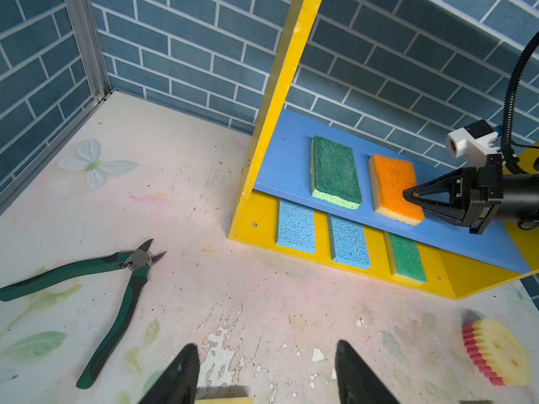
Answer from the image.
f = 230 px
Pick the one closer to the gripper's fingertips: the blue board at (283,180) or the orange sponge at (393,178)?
the blue board
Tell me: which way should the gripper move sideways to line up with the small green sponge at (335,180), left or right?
right
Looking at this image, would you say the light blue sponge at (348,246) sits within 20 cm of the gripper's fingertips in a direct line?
no
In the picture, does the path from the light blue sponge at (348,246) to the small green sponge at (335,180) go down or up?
up
